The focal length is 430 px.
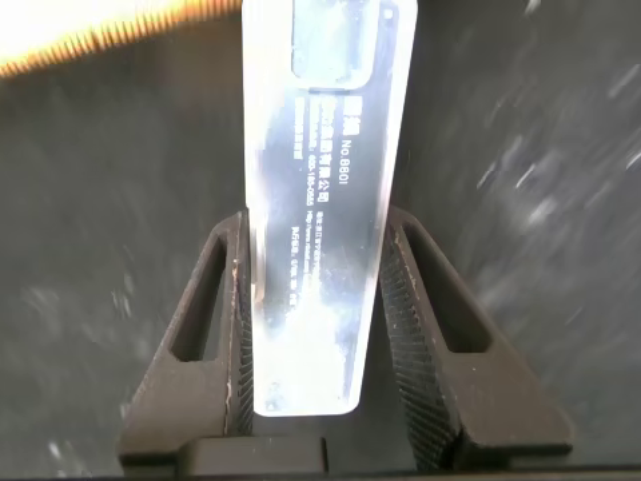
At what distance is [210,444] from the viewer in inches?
2.39

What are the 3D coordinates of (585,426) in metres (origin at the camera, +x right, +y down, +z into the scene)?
(0.149, 0.105, 0.258)

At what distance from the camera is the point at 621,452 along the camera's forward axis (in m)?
0.27

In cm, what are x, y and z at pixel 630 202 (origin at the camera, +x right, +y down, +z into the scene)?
(15.0, -1.9, 22.5)

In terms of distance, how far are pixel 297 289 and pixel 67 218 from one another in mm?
129

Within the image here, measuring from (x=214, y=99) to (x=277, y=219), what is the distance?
0.319 feet

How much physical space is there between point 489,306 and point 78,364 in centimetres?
20.9

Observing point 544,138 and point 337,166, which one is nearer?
point 337,166

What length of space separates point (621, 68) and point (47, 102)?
25.3 centimetres

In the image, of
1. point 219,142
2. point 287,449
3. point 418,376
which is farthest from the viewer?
point 219,142

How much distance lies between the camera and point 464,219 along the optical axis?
0.21 metres

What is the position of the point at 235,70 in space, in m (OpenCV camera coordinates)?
(-0.036, -0.072, 0.179)

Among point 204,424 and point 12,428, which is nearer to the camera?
point 204,424

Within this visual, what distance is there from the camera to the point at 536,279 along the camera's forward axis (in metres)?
0.23

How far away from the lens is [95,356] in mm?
203

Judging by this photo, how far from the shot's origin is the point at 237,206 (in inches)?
7.67

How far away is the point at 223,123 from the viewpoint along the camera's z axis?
18.4 centimetres

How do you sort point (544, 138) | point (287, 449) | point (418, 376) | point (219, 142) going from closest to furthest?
point (287, 449) → point (418, 376) → point (219, 142) → point (544, 138)

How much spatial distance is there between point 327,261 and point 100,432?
7.04 inches

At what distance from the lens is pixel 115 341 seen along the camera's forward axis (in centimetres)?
20.3

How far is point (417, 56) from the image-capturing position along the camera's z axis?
0.19m
